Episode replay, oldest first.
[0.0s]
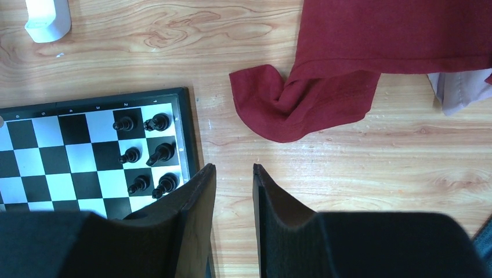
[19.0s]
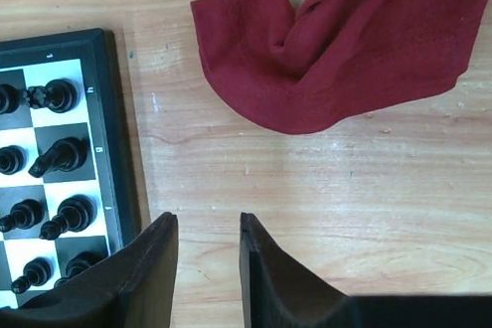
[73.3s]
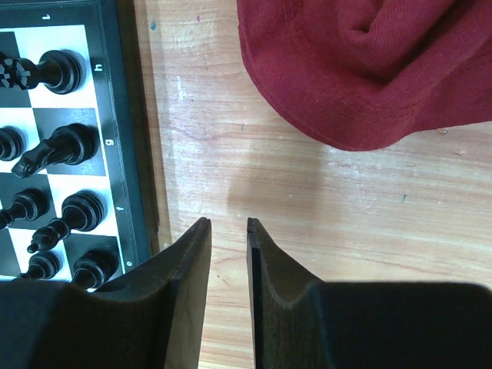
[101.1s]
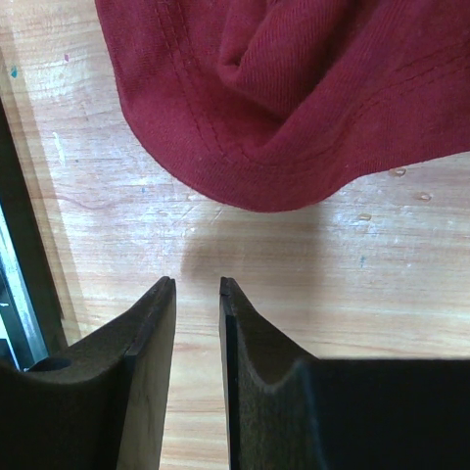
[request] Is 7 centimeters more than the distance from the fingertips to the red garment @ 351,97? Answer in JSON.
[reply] {"value": false}
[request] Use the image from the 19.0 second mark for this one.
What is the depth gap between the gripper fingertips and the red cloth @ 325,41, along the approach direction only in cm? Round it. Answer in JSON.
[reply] {"value_cm": 8}
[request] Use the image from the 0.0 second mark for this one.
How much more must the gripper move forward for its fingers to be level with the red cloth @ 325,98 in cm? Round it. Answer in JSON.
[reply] {"value_cm": 10}
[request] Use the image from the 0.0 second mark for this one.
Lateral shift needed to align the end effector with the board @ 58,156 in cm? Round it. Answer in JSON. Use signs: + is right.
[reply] {"right_cm": -20}
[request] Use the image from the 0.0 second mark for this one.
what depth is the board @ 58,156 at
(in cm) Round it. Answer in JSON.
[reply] {"value_cm": 27}
